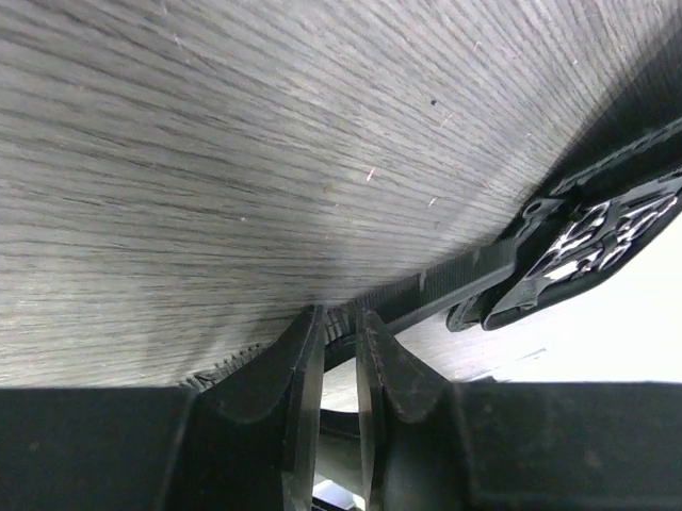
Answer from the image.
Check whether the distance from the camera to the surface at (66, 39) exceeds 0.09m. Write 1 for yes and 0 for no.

0

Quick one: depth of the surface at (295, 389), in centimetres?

about 8.5cm

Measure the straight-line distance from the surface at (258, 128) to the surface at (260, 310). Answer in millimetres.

about 62mm

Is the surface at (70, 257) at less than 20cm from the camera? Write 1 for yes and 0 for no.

1

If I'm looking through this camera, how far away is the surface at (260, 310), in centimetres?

about 13.1cm

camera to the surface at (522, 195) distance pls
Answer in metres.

about 0.177m

